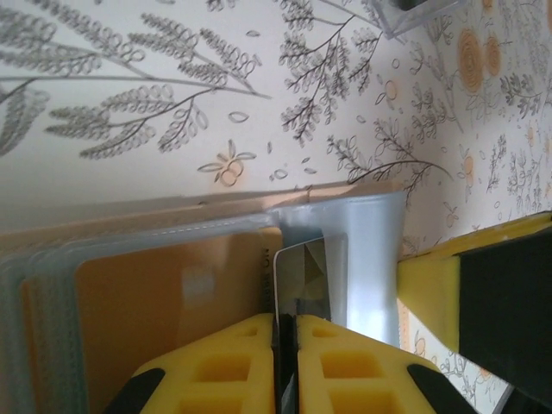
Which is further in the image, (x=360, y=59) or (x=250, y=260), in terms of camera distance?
(x=360, y=59)

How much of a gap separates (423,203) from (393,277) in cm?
5.0

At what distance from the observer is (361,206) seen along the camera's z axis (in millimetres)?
136

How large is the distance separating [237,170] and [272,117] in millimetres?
23

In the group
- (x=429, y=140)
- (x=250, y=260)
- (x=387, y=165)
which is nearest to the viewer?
(x=250, y=260)

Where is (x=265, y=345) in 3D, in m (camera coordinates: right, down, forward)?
(-0.003, 0.029, 0.071)

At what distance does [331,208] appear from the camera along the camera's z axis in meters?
0.13

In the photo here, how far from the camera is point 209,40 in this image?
0.10 metres

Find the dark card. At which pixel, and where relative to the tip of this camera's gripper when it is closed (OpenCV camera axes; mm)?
[302,274], offset (6, -13, 13)

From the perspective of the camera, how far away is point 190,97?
9.2cm

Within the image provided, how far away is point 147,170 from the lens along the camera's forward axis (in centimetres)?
8.6

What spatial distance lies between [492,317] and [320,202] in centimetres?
6.9

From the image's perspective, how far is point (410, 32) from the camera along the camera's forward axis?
165mm

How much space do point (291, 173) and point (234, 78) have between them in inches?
1.42

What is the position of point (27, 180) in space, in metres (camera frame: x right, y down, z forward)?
(-0.053, -0.006, 0.070)

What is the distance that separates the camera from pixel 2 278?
6.6 cm

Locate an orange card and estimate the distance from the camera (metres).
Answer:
(164, 319), 0.081 metres

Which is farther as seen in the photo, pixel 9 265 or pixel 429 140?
pixel 429 140

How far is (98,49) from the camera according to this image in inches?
3.05
